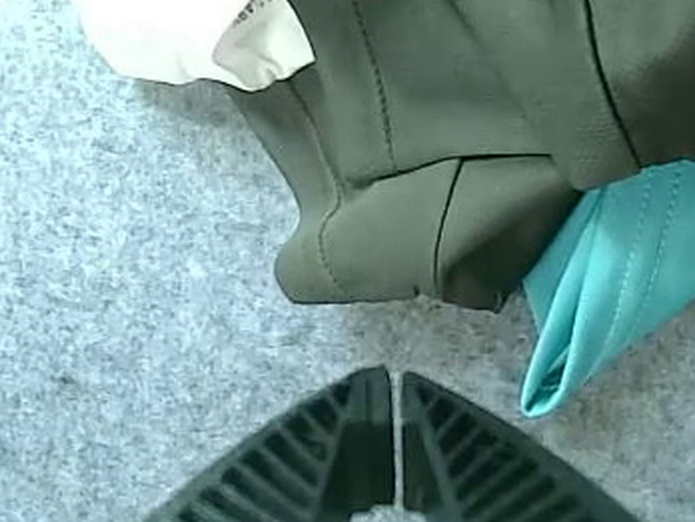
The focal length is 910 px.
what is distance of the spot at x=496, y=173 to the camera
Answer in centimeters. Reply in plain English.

Around 19.0 cm.

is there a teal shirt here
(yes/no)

Yes.

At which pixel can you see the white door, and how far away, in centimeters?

The camera can't see the white door from here.

